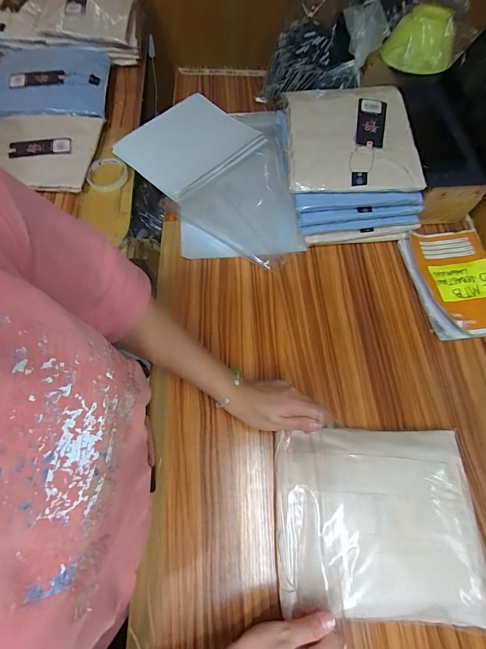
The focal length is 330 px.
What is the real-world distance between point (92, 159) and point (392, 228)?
0.614 meters

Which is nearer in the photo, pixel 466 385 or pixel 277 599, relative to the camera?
pixel 277 599

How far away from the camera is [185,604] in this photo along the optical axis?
39.9 centimetres

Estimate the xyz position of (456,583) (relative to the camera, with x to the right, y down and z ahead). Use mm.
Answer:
(241, 292, 389)

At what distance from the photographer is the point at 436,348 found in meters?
0.544

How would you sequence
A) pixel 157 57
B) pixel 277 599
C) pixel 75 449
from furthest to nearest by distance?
pixel 157 57 → pixel 277 599 → pixel 75 449

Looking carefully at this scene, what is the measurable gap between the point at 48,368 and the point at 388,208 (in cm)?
56.5

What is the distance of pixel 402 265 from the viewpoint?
1.964 ft

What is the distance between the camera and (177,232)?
0.624 meters

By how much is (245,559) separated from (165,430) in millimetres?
189

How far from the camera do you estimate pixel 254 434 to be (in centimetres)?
47.6

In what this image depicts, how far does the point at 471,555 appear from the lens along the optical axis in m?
0.404

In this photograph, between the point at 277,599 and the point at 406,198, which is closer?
the point at 277,599

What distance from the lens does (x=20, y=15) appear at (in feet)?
2.545

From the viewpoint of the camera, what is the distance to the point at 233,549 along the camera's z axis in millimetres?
422

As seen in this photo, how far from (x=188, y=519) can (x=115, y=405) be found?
0.274m

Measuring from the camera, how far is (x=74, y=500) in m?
0.209

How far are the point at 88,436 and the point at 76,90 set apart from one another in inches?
33.79

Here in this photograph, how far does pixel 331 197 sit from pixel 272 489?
452 millimetres

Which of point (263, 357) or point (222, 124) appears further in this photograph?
point (222, 124)

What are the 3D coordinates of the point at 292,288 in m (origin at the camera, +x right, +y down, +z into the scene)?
(0.087, -0.065, 0.578)

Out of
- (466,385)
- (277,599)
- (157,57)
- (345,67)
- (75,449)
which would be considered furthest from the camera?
(157,57)

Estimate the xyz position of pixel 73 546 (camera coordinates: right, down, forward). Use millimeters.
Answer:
(-103, 135, 204)
